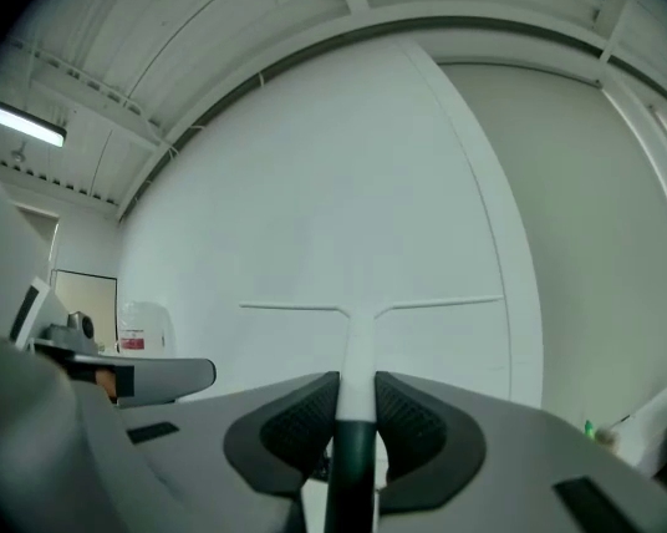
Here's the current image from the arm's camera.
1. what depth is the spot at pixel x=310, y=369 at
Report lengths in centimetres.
Close to 49.8 centimetres.
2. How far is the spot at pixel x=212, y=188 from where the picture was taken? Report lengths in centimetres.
About 88.7 centimetres.
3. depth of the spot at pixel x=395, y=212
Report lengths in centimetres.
The spot at pixel x=395, y=212 sits about 48.0 centimetres away.
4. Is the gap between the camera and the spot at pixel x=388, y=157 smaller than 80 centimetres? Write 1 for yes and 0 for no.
1
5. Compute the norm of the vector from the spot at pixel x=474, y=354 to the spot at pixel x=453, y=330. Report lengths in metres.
It comes to 0.079 metres.
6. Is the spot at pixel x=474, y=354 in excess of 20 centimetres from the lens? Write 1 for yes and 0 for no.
1
